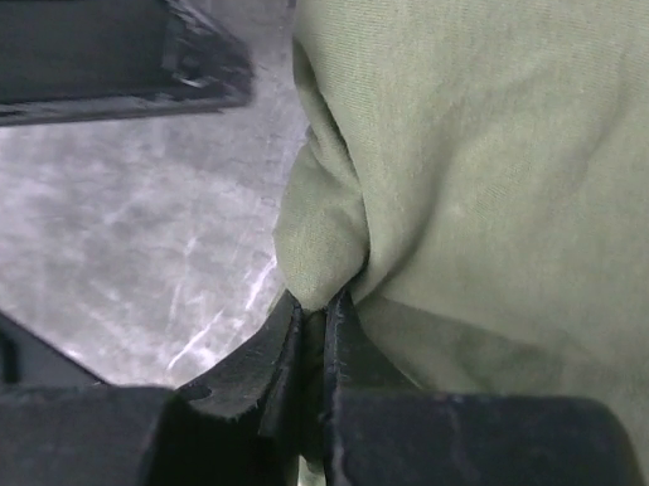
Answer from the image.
Between point column 203, row 236 and point column 358, row 164, the one closer to the camera is point column 358, row 164.
The estimated depth of point column 626, row 249 from the camera is 4.9 inches.
In camera coordinates, point column 435, row 20 has a depth of 4.9 inches.
